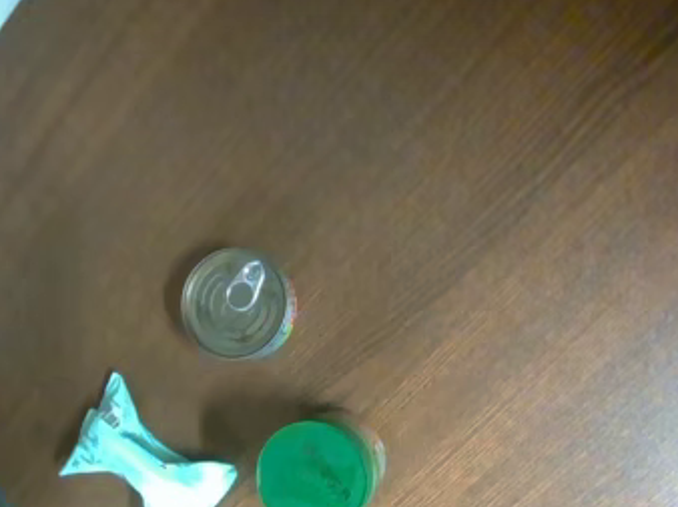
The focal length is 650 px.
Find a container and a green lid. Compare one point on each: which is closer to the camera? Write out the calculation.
Container: pixel (237, 291), depth ≈ 44.2 cm
Green lid: pixel (313, 459), depth ≈ 37.2 cm
Compare the depths: 37.2 < 44.2
Closer to the camera: green lid
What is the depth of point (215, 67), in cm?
48.4
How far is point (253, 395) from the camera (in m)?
0.472
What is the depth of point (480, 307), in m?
0.425
